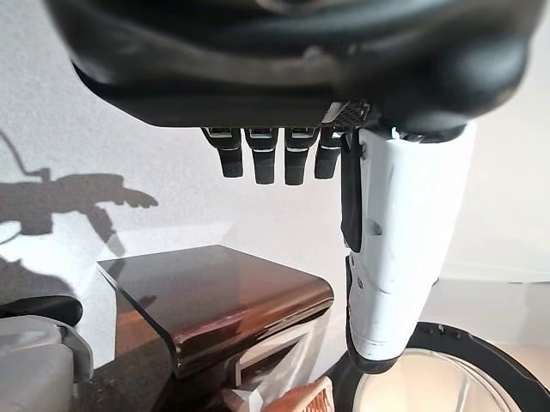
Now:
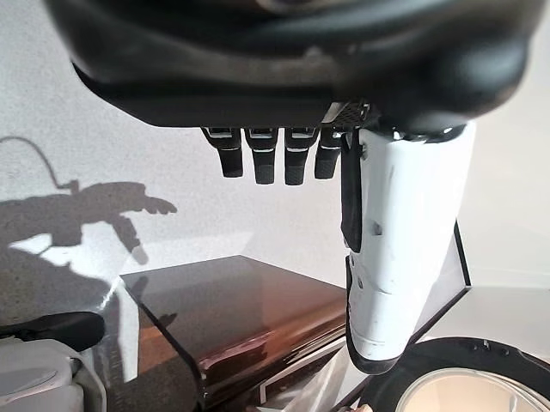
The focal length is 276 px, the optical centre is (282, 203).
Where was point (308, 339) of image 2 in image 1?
[280, 317]
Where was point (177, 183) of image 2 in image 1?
[156, 172]
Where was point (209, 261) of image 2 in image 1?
[187, 249]
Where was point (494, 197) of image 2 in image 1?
[463, 194]
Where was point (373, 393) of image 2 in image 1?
[339, 374]
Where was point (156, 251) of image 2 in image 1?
[134, 239]
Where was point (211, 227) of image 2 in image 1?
[190, 217]
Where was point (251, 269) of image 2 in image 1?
[229, 257]
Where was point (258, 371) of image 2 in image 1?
[231, 345]
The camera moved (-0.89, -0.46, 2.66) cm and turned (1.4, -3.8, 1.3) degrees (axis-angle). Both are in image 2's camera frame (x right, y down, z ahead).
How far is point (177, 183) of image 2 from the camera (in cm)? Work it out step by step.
Match in image 1: (156, 172)
Lens distortion: small
With the camera's turn undone = (156, 172) rotated by (-1.4, 3.8, -1.3) degrees = (177, 182)
Shift in y = 182 - 183 = -1 px, too small to triangulate
Depth by eye ≈ 67.1 cm
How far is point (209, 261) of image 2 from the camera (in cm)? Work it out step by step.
Match in image 1: (187, 249)
Lens distortion: small
With the camera's turn undone = (187, 249) rotated by (-1.4, 3.8, -1.3) degrees = (208, 257)
Shift in y = 257 - 261 = -4 px, too small to triangulate
Depth by eye ≈ 69.6 cm
